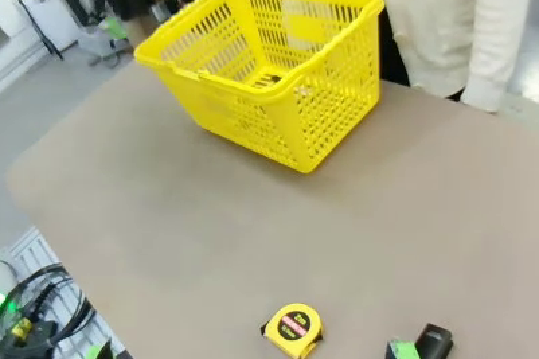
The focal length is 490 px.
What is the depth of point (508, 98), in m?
1.835
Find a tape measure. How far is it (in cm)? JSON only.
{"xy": [293, 330], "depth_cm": 53.5}
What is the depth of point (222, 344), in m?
0.580
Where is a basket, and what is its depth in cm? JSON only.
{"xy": [269, 61], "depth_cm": 91.3}
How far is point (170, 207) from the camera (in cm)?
77.8
